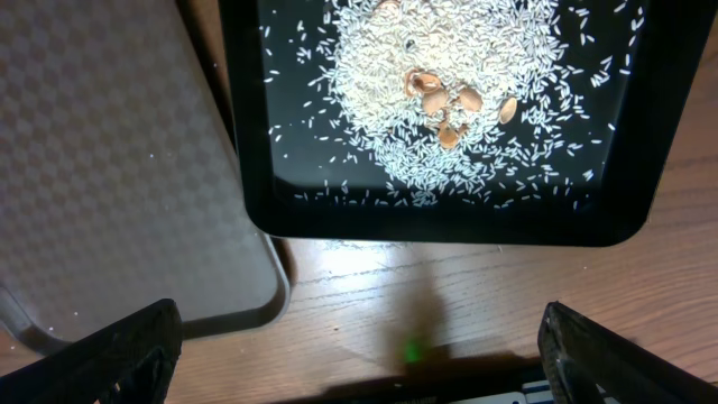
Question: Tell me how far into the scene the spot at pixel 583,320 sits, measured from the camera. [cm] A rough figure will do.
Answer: around 8 centimetres

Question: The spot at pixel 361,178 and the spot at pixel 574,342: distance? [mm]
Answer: around 215 millimetres

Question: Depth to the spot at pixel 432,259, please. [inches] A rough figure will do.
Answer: around 12 inches

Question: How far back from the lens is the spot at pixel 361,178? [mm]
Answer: around 282 millimetres

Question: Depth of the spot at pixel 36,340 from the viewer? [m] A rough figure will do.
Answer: around 0.37 metres

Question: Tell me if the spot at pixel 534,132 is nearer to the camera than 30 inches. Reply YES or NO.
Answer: YES

